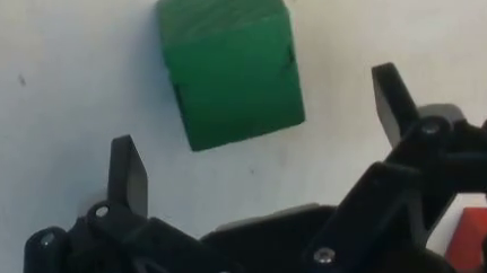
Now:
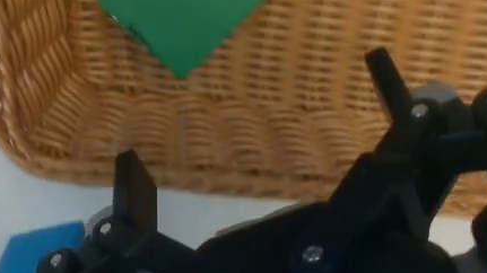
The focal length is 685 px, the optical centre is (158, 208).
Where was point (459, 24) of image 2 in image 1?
out of view
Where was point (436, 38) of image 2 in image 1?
out of view
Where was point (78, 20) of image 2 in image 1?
out of view
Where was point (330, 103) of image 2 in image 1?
out of view
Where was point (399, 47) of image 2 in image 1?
out of view
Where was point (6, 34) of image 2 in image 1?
out of view
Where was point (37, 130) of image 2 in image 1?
out of view
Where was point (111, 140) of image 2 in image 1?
out of view
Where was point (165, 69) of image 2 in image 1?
out of view
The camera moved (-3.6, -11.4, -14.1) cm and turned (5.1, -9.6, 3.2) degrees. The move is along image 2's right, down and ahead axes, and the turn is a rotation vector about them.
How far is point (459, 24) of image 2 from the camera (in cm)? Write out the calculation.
Match in image 1: out of view, so can't triangulate
Depth by eye ≈ 33.0 cm
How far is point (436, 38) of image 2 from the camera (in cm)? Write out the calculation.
Match in image 1: out of view, so can't triangulate
Depth by eye ≈ 33.4 cm
